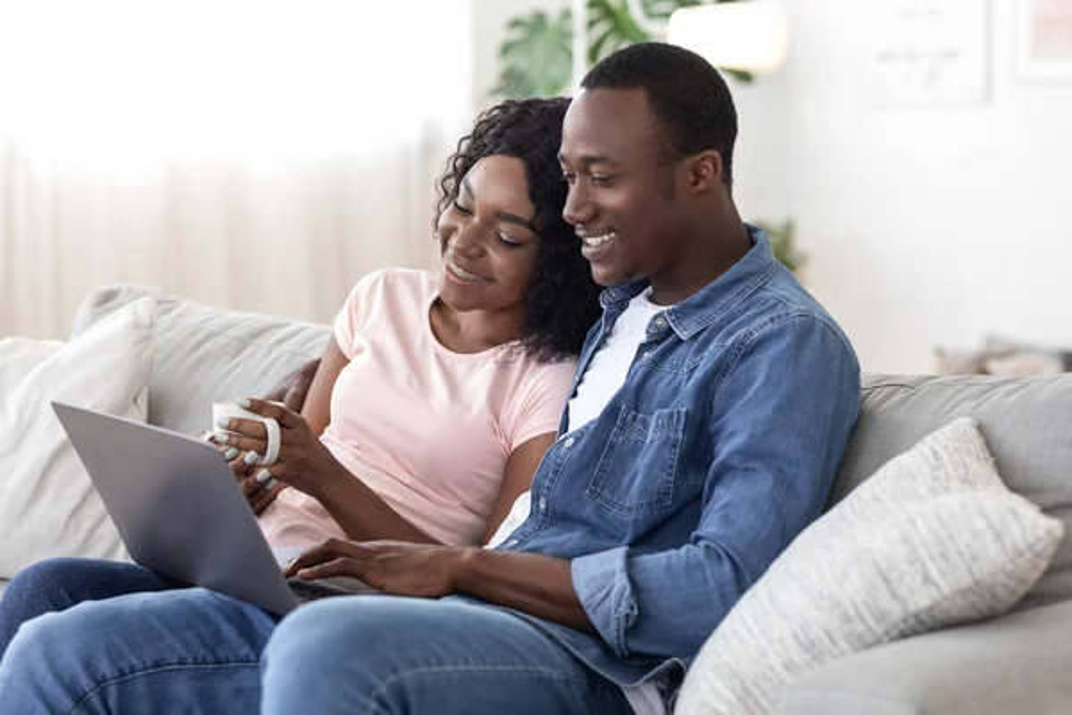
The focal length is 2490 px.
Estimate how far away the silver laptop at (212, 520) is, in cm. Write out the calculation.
Endpoints: (55, 402), (289, 613)
Physical span ~ 33.5 cm
Span in pixels = sqrt((289 - 55)**2 + (613 - 402)**2) = 315 px
Distance from the camera = focal length * physical span / span in pixels = 2490 * 33.5 / 315 = 264.8 cm
